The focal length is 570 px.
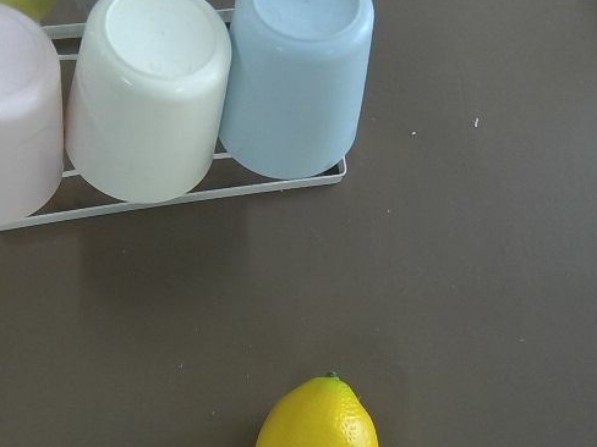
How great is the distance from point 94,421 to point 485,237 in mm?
216

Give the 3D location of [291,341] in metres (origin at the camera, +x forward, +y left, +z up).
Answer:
(0.282, 0.003, -0.058)

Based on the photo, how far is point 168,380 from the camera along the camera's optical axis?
0.899 feet

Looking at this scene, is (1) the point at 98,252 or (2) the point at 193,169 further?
(1) the point at 98,252

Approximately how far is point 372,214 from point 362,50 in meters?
0.131

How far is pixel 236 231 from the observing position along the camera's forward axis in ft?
0.964

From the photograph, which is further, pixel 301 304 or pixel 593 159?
pixel 593 159

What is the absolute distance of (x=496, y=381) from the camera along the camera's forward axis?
0.285m

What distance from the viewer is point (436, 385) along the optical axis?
0.926 feet

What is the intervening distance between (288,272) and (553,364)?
0.139m

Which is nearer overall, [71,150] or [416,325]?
[71,150]

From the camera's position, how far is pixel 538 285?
0.977 ft

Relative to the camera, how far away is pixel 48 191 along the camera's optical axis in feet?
0.630

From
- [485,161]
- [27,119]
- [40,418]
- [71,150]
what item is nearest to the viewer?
[27,119]

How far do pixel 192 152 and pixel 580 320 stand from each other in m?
0.220

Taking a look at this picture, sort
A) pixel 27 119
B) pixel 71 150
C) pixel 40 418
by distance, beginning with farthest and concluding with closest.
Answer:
1. pixel 40 418
2. pixel 71 150
3. pixel 27 119

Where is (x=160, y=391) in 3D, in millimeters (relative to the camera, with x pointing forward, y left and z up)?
(273, 66, -81)

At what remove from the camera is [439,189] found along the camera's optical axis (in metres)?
0.306

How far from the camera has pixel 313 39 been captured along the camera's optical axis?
17.0 centimetres

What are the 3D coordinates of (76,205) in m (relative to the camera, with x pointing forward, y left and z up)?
(0.290, 0.115, 0.009)

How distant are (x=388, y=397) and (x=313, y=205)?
4.04 inches

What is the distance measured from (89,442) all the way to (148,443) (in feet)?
0.091

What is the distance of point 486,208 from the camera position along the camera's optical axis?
306 mm
